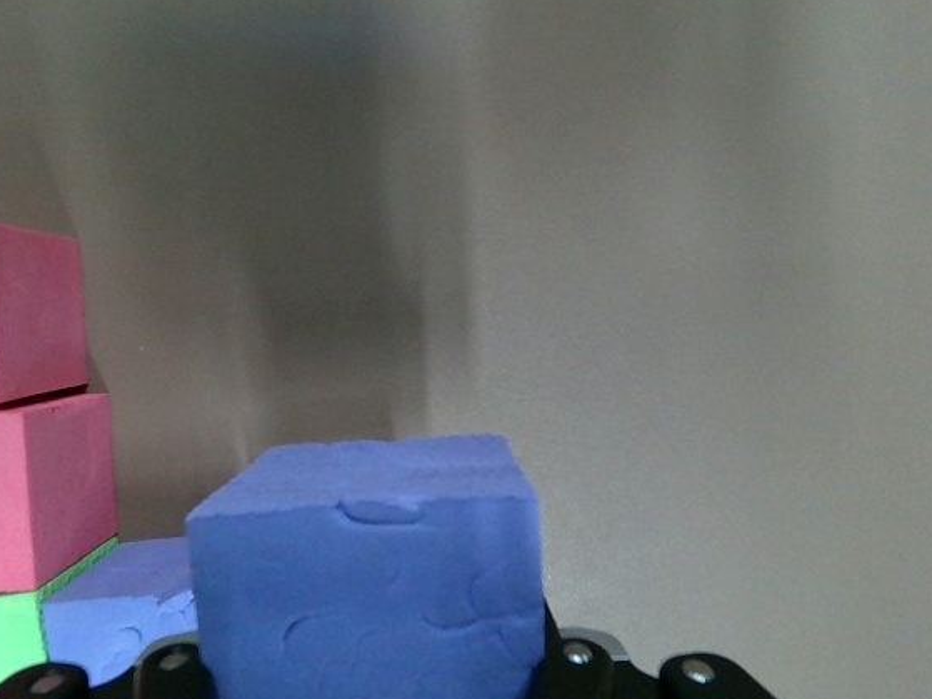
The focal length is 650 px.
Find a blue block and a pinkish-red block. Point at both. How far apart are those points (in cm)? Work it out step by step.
Blue block: at (370, 583), depth ≈ 10.5 cm
Pinkish-red block: at (7, 499), depth ≈ 20.8 cm
Gap across the image ≈ 12.9 cm
Depth gap = 20.8 - 10.5 = 10.3 cm
Straight-line distance = √(gap across the image² + depth gap²) = √(12.9² + 10.3²) = 16.5 cm
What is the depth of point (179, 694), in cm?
10.1
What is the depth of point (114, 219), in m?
0.265
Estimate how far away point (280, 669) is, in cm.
10.5
